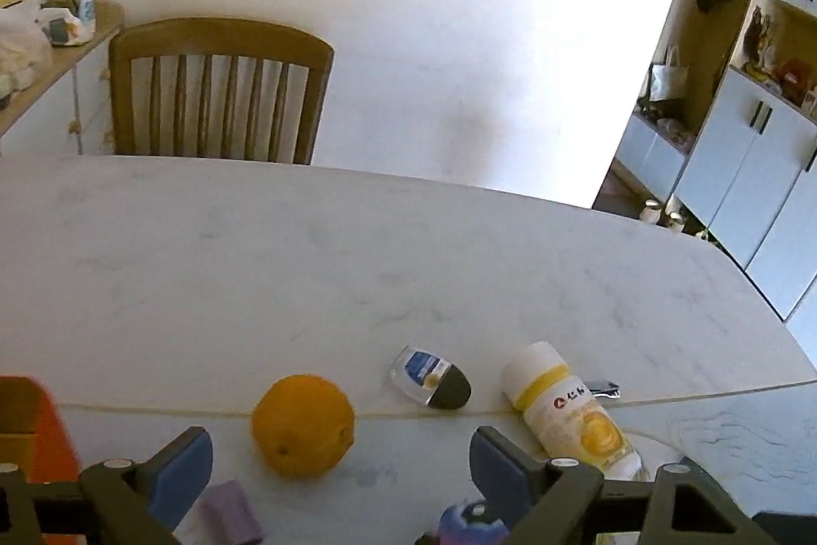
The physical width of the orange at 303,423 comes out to 51 millimetres.
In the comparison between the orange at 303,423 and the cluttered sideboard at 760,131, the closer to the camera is the orange.
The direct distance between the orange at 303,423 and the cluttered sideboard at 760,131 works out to 2525 millimetres.
